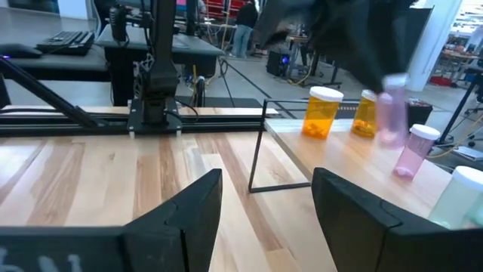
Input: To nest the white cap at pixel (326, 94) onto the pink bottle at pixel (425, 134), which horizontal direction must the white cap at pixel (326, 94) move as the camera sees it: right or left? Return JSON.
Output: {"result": "right"}
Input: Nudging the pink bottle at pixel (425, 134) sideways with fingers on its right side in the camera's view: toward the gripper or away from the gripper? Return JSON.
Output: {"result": "toward the gripper"}
